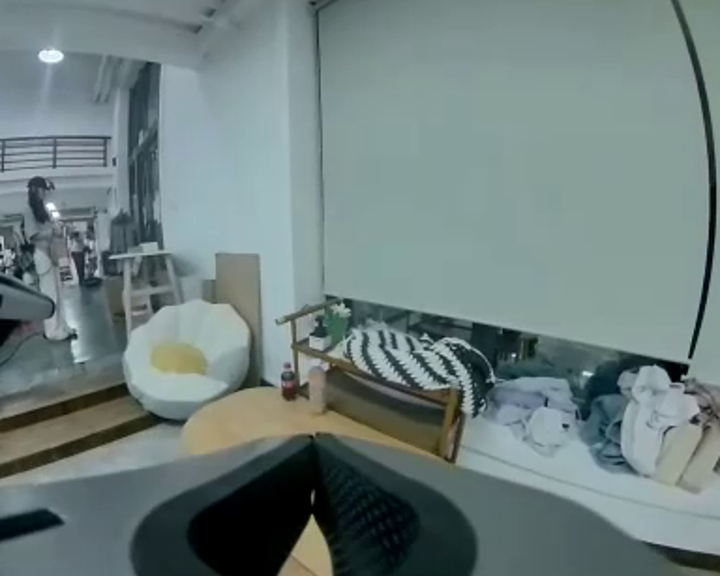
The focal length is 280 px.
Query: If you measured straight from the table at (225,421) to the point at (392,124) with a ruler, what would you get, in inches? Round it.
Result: Looks like 59 inches.
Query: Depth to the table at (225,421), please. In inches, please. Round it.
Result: It's about 37 inches away.
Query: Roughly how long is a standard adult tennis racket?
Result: About 69 centimetres (27 inches)
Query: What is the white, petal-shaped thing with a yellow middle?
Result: It is a padded seat that looks like a flower or a fried egg.
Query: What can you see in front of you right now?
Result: I see an indoor space with a round wooden table, a padded seat, a wooden rack, piles of fabric along a ledge and a person standing in the background.
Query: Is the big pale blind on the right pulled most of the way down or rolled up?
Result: It is pulled most of the way down.
